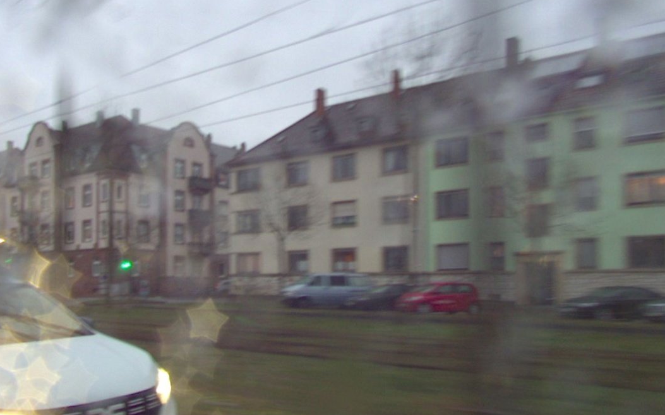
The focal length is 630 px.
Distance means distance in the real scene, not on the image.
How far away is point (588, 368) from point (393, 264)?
32.4 meters

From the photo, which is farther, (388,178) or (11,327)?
(388,178)

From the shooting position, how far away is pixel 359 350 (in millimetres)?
11086

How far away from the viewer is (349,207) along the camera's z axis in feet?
142

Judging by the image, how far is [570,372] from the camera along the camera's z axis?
346 inches

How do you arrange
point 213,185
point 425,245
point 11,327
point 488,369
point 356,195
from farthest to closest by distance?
point 213,185, point 356,195, point 425,245, point 488,369, point 11,327

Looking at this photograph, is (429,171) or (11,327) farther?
(429,171)

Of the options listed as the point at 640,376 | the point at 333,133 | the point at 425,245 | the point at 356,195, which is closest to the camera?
the point at 640,376

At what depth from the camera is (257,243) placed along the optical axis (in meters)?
46.9

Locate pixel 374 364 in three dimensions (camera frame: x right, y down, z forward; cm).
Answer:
(59, 217, 902)

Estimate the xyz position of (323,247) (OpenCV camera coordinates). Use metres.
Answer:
(-0.75, 2.69, 43.97)

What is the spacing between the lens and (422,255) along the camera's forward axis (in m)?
40.1

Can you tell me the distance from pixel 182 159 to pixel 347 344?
55563 millimetres

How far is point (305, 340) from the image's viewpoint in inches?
515

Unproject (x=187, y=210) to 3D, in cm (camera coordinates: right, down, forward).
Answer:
(-1530, 23, 6505)

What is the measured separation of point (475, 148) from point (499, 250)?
5991 millimetres

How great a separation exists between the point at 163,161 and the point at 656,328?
4997cm

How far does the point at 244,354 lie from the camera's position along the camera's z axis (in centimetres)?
966

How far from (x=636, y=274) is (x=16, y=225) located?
5890cm

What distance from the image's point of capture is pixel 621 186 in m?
34.9

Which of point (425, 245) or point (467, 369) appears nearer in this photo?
point (467, 369)

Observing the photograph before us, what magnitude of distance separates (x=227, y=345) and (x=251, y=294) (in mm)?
35896

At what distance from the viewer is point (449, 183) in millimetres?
39593
